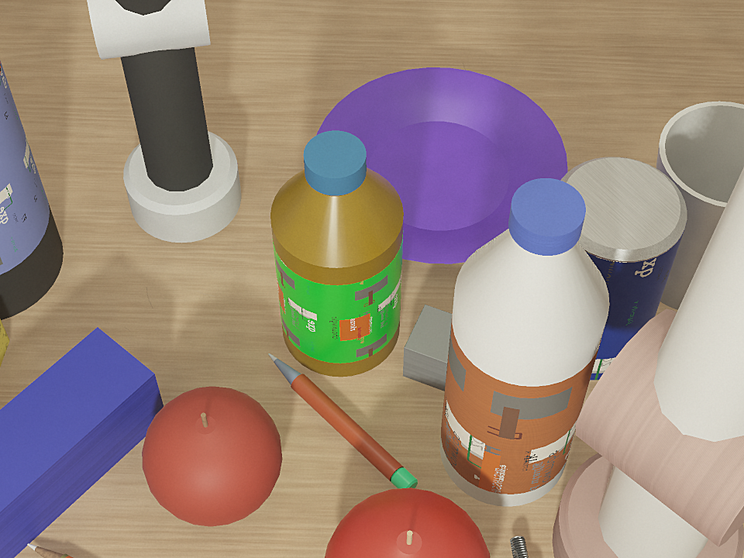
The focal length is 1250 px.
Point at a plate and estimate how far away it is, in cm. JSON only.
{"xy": [450, 153], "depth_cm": 79.0}
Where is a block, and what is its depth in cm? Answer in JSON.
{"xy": [428, 348], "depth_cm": 67.6}
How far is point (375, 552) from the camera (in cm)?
56.5
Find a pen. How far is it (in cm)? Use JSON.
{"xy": [347, 427], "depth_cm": 67.1}
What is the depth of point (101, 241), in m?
0.76
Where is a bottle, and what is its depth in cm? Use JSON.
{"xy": [521, 349], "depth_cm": 53.4}
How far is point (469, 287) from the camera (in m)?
0.55
